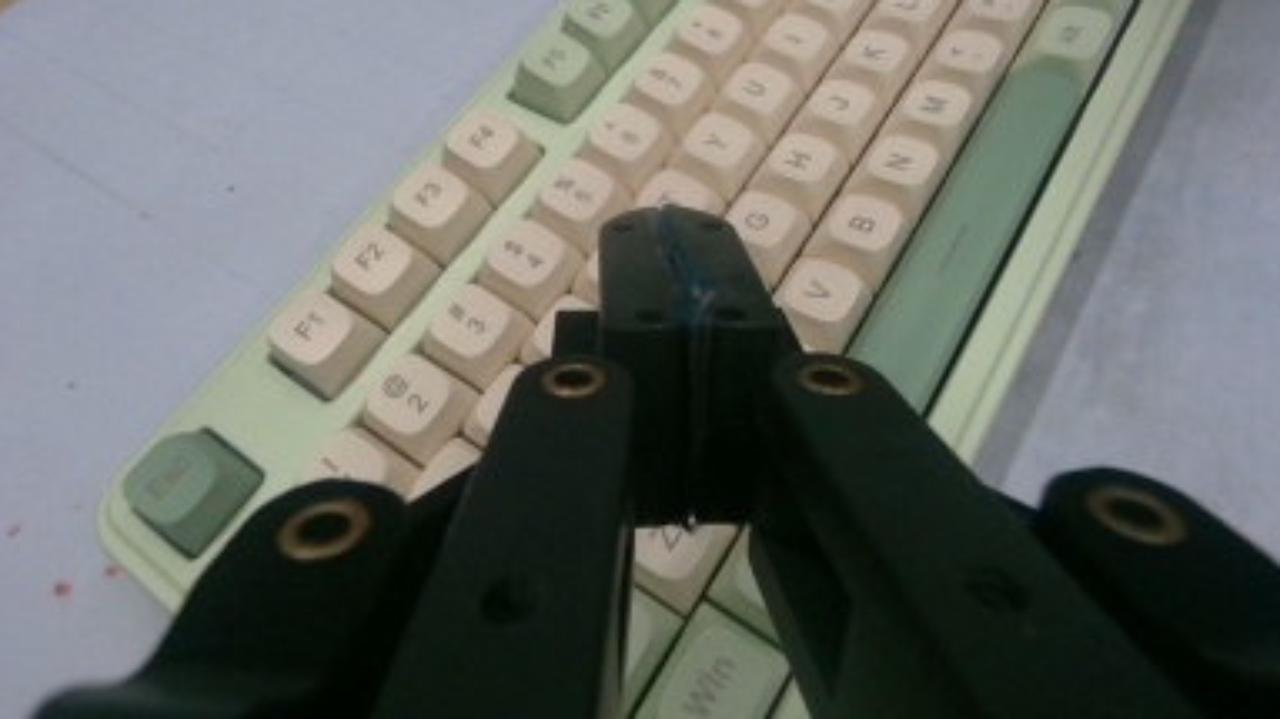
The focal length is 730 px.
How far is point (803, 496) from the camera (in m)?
0.069
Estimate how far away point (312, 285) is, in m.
0.161
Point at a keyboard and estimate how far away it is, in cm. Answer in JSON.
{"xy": [860, 81], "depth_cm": 17.3}
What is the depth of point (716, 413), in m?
0.084
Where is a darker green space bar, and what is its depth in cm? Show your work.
Pixel: (930, 302)
Opposite edges: (931, 208), (1004, 247)
Apparent size = √((1004 - 931)² + (247 - 208)²) = 83 px
Actual size ≈ 1.6 cm
Depth = focal length × actual size / apparent size = 730 × 1.6 / 83 = 14.1 cm
